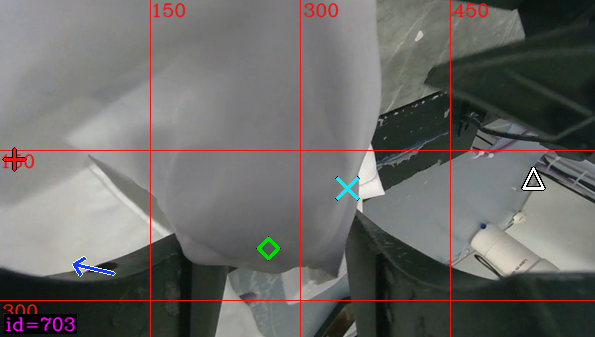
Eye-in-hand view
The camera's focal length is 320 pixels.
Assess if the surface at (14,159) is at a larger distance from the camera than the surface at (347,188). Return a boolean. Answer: True
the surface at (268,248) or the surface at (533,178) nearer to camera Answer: The surface at (268,248) sits closer.
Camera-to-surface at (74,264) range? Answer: Estimated at 22.4 centimeters.
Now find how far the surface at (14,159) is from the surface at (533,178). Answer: The distance is about 91.1 centimeters.
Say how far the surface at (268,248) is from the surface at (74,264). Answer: It comes to 19.6 centimeters.
